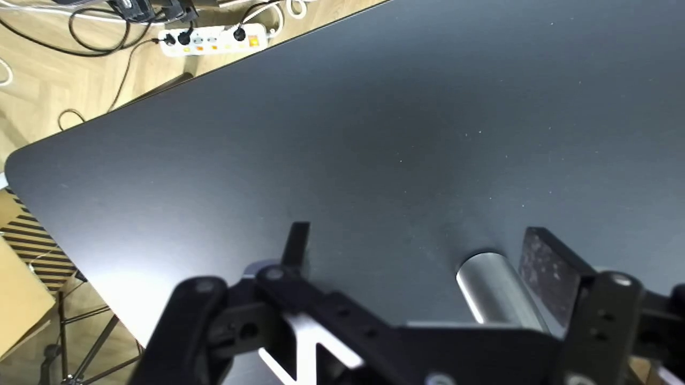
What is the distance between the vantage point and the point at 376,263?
677 millimetres

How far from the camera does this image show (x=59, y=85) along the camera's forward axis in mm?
1226

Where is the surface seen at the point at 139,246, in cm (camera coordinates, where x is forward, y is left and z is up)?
(65.3, 34.0, -8.6)

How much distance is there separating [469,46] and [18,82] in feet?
4.530

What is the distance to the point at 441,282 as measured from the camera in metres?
0.699

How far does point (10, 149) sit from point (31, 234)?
32.6 centimetres

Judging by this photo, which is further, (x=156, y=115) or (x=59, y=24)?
(x=59, y=24)

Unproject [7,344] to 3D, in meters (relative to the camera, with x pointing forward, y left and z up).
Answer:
(1.210, 1.037, -0.462)

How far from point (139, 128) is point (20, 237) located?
1241 mm

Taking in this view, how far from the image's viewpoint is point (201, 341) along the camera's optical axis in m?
0.088

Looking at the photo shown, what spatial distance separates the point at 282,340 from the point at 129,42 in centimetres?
131.9

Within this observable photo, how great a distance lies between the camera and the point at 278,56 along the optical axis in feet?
1.708

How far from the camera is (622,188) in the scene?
0.622 m

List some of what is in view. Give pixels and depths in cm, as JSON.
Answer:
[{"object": "floor", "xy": [42, 97], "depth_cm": 124.1}]

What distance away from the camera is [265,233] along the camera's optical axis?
0.644 metres

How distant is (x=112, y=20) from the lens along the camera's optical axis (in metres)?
1.146

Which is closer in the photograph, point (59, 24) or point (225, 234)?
point (225, 234)

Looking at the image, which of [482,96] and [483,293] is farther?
[483,293]
